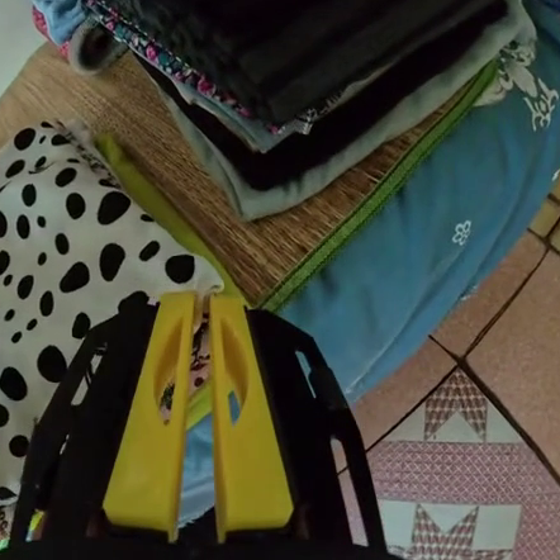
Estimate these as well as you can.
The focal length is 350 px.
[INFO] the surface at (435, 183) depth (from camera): 11.2 inches.
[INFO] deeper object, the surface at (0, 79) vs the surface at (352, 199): The surface at (0, 79).
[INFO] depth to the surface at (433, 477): 27.4 inches.
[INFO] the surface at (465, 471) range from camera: 26.7 inches.
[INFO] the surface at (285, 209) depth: 11.6 inches.
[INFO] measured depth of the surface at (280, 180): 11.0 inches.
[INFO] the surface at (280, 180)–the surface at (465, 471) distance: 30.0 inches.
